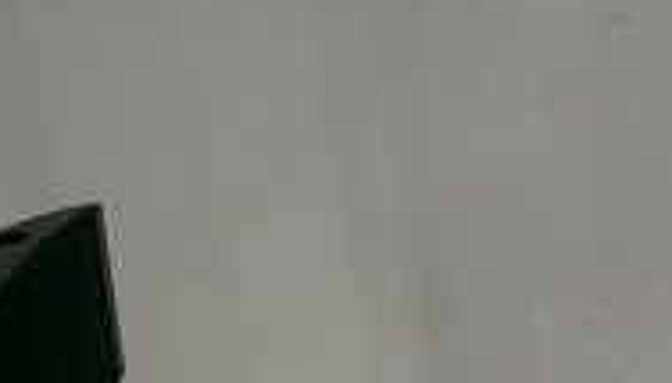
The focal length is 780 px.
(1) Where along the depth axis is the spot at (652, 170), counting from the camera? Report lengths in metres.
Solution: Maybe 0.214 metres.
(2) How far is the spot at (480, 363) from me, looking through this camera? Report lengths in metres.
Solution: Around 0.233 metres.
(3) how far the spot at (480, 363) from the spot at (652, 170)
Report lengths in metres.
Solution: Straight line: 0.076 metres.
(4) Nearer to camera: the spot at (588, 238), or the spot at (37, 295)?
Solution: I'd say the spot at (37, 295).
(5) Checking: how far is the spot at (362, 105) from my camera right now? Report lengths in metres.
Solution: 0.215 metres from the camera.
